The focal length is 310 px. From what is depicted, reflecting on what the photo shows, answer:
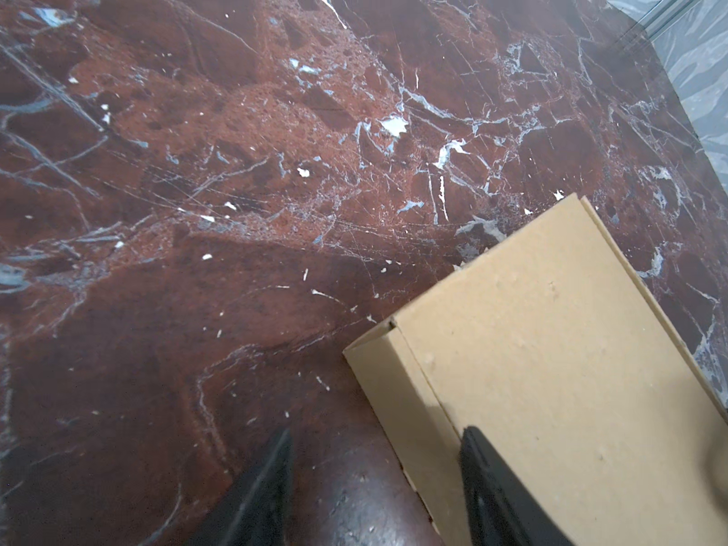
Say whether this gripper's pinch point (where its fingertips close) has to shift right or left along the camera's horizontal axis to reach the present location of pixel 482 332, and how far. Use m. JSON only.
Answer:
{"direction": "right", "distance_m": 0.041}

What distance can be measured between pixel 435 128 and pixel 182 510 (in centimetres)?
23.6

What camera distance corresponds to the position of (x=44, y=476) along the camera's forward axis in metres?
0.10

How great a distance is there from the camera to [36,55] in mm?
135

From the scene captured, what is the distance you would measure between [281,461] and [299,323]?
2.35 inches

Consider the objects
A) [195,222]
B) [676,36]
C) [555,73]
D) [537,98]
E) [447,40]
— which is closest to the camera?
[195,222]

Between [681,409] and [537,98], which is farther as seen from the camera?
[537,98]

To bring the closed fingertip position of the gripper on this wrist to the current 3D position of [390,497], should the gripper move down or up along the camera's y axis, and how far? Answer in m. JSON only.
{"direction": "down", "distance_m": 0.041}

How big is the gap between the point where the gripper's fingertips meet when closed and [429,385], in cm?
2.4

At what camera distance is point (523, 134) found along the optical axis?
26.4 centimetres

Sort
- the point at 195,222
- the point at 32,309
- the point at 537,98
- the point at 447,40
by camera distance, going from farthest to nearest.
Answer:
1. the point at 537,98
2. the point at 447,40
3. the point at 195,222
4. the point at 32,309

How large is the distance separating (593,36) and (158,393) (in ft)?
1.99

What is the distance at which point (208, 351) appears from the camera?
0.408ft

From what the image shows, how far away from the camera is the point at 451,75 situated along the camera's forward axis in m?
0.25

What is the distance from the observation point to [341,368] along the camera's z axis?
5.56 inches

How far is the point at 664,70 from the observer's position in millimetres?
502

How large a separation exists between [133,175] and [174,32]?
84 millimetres

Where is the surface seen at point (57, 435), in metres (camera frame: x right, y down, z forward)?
(-0.097, 0.048, 0.102)

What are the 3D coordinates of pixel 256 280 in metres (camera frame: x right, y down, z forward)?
(-0.048, 0.003, 0.140)

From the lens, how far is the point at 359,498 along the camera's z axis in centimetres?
12.8

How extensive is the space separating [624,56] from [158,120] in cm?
61.9

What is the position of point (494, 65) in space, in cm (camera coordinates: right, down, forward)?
(12.3, -18.2, 28.1)

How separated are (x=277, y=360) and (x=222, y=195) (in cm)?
7.6

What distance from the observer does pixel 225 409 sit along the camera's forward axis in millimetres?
120

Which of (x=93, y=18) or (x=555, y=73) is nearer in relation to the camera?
(x=93, y=18)

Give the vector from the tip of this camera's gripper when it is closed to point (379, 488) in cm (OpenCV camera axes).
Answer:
(0.3, 3.7, 3.6)

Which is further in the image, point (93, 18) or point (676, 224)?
point (676, 224)
